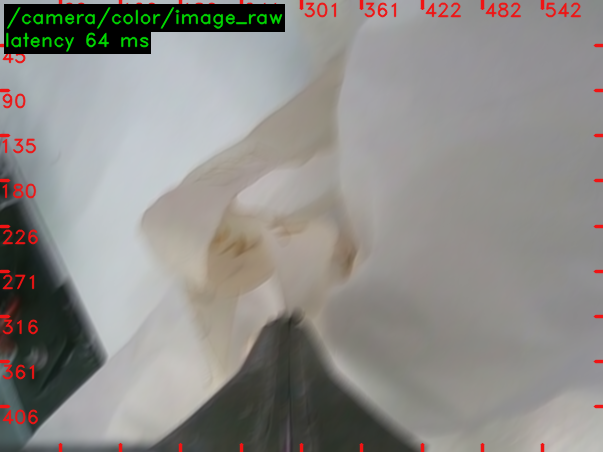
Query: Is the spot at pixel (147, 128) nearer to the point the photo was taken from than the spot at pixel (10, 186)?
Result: yes
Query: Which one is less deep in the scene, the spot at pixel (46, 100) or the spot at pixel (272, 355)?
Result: the spot at pixel (272, 355)
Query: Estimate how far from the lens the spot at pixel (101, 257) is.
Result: 387 millimetres
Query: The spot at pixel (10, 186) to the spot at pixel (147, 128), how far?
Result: 175 millimetres
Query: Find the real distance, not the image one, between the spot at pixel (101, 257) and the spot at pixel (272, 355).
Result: 299 millimetres
